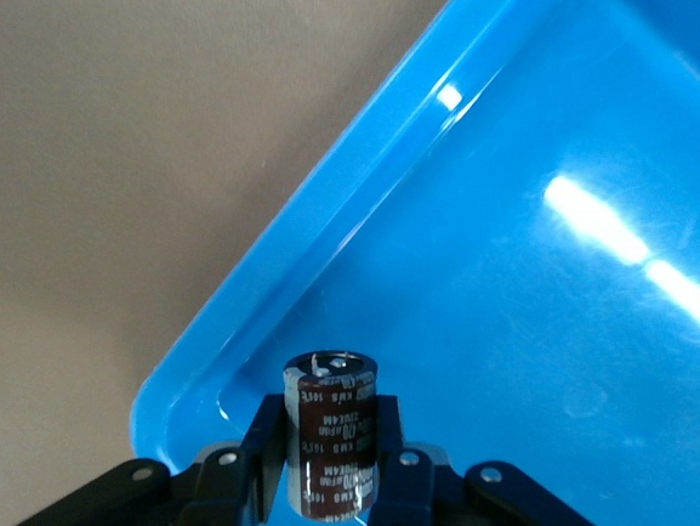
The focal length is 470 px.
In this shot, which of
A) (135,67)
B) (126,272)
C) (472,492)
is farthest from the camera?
(126,272)

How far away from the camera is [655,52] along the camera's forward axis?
150mm

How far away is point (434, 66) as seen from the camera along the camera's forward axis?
0.429 ft

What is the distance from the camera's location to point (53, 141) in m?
0.183

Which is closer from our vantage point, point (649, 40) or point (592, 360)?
point (649, 40)

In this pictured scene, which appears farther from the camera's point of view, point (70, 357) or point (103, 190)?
point (70, 357)

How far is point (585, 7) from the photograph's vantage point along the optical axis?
0.149 metres

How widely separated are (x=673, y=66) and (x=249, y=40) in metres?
0.143

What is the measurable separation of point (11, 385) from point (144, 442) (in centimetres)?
8.8

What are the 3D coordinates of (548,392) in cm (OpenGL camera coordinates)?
(7.9, -5.1, -18.3)

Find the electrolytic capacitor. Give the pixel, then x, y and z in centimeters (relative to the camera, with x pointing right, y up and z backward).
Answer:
(331, 463), at (-0.5, -6.0, -14.0)

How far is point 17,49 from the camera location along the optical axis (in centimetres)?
17.6

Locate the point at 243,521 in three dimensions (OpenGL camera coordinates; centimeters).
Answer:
(-2.0, -4.9, -9.0)

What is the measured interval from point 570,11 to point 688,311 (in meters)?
0.114

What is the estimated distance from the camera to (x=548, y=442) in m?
0.189

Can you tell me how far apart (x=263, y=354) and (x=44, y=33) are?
0.475 ft

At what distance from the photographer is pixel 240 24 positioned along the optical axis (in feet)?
0.542

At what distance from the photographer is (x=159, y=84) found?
0.173 meters
